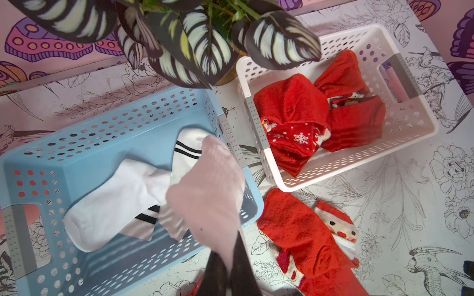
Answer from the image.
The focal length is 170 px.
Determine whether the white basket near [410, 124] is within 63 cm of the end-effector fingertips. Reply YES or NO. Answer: YES
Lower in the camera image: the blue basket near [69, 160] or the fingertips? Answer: the fingertips
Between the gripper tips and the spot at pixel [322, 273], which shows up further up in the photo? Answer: the gripper tips
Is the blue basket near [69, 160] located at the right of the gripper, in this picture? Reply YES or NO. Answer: NO
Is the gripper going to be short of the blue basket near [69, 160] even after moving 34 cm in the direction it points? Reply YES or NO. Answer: NO
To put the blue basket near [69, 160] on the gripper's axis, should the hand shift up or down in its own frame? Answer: down
